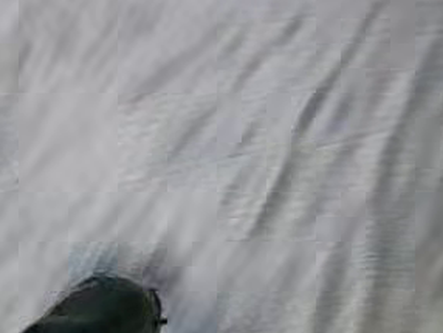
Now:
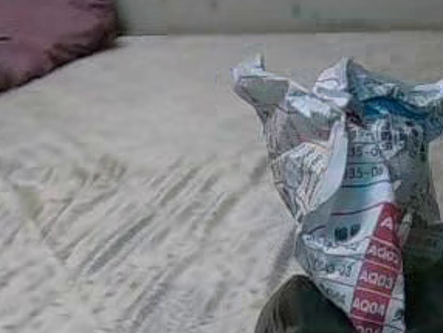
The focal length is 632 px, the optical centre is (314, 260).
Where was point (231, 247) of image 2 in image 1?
[260, 96]
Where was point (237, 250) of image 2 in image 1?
[266, 99]
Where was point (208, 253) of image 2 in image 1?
[238, 99]
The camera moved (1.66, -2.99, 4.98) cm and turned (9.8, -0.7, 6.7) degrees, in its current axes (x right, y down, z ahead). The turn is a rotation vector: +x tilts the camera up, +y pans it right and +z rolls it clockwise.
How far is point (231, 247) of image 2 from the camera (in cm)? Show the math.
Same point in image 1: (260, 96)
Lens distortion: small
Without the rotation = (260, 96) rotated by (-9.8, 0.7, -6.7) degrees = (257, 214)
Shift in y = 214 - 247 = -33 px
Pixels from centre = 214 - 260 = -46 px
Depth = (focal length · move down - pixels from centre · move ahead) / shift = (632 · (-2.99) - (-46) · 4.98) / (-33) = (-1889.68 - (-229.08)) / (-33) = -1660.6 / (-33) = 50.3 cm
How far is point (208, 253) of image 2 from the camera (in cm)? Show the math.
Same point in image 1: (238, 99)
Lens distortion: small
Without the rotation = (238, 99) rotated by (-9.8, 0.7, -6.7) degrees = (236, 219)
Shift in y = 219 - 253 = -34 px
Pixels from centre = 219 - 260 = -41 px
Depth = (focal length · move down - pixels from centre · move ahead) / shift = (632 · (-2.99) - (-41) · 4.98) / (-34) = (-1889.68 - (-204.18)) / (-34) = -1685.5 / (-34) = 49.6 cm
